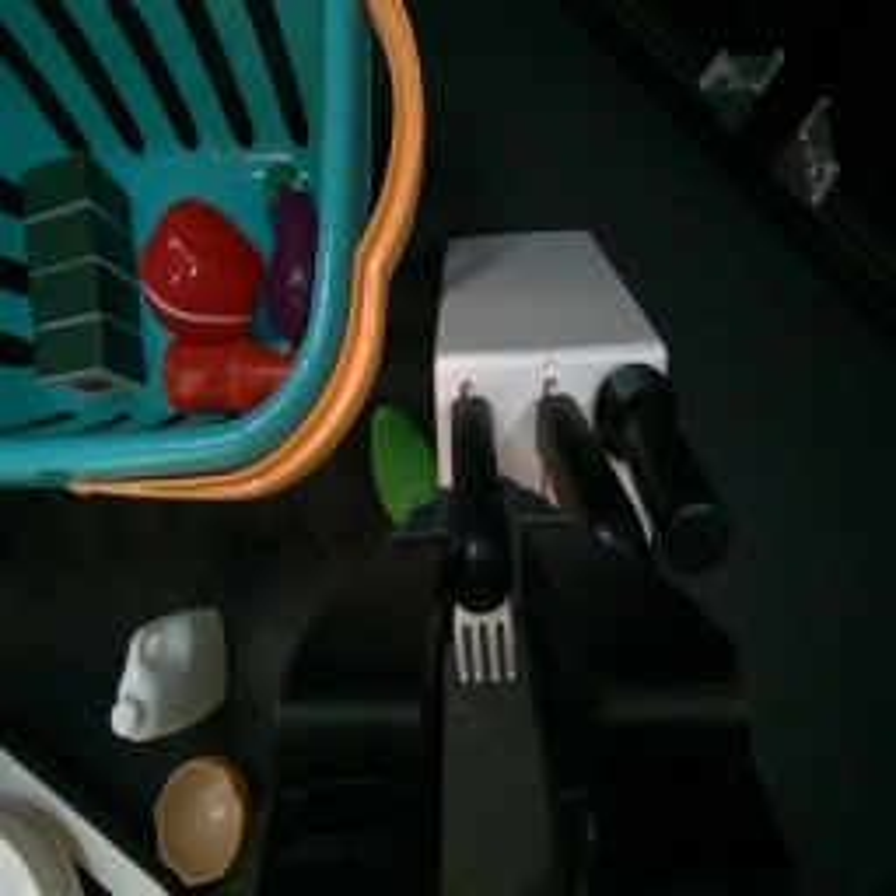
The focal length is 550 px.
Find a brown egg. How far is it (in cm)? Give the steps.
Location: (204, 817)
Edges: (155, 820), (246, 820)
Size in pixels = 246 - 155 = 91 px
Real size ≈ 4.4 cm
Distance = focal length · real size / size in pixels = 550 · 4.4 / 91 = 26.6 cm
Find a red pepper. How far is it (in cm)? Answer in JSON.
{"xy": [197, 260], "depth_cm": 25.9}
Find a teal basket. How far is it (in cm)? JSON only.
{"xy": [211, 449], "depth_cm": 17.0}
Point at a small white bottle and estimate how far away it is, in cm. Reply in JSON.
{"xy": [169, 670], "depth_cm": 24.4}
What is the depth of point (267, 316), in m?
0.290
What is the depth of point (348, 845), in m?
0.066
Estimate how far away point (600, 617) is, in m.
0.082
